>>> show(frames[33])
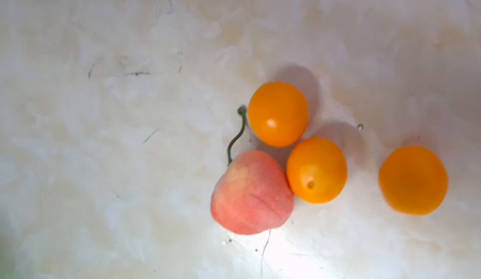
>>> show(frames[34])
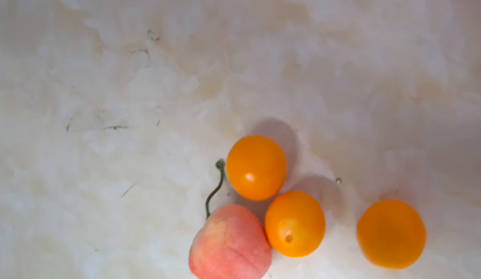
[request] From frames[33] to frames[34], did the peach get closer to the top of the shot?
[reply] No
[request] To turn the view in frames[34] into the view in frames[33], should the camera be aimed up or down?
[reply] Down
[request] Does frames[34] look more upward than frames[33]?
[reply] Yes
